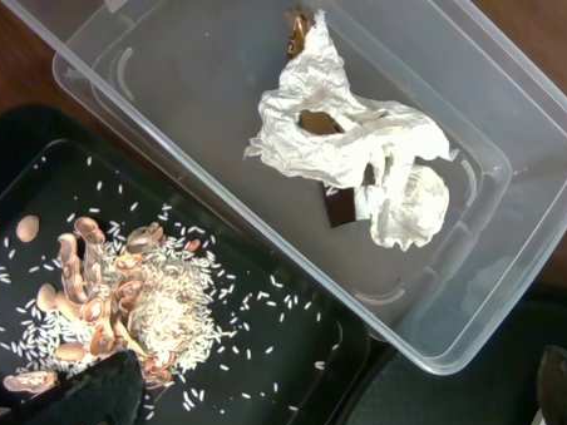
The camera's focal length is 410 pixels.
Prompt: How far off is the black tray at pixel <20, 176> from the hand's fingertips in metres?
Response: About 0.287 m

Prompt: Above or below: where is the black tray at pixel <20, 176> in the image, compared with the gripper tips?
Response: Above

